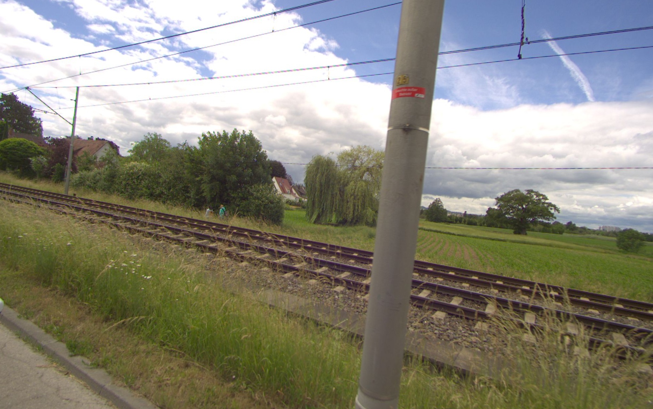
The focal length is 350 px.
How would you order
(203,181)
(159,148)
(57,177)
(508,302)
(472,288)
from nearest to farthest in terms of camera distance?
(508,302)
(472,288)
(203,181)
(57,177)
(159,148)

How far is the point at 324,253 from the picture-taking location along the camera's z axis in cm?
1102

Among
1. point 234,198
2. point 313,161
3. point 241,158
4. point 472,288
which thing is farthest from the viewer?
point 313,161

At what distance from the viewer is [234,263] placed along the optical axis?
8178 millimetres

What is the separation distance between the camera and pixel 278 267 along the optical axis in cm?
777

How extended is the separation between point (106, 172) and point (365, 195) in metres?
33.8

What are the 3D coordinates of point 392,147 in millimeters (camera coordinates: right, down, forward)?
(339, -280, 1766)

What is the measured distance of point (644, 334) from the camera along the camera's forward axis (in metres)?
5.73

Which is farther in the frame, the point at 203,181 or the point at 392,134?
the point at 203,181

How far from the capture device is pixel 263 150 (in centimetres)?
2824

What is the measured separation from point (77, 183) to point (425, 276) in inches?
1794

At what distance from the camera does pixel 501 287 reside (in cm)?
841

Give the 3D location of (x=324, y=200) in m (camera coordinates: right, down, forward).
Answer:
(-0.36, -0.56, 53.89)

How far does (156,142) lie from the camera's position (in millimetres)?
64586

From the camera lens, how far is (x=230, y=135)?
2849 cm

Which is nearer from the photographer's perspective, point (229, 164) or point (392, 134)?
point (392, 134)

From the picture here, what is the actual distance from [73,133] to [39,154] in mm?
38269

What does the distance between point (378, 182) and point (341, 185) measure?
6380 millimetres

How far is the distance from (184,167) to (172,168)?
108 centimetres

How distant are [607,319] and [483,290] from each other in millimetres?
2305

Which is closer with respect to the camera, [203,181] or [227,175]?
[227,175]

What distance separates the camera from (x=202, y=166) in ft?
93.6

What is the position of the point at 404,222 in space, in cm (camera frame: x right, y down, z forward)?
(38, 9, 168)
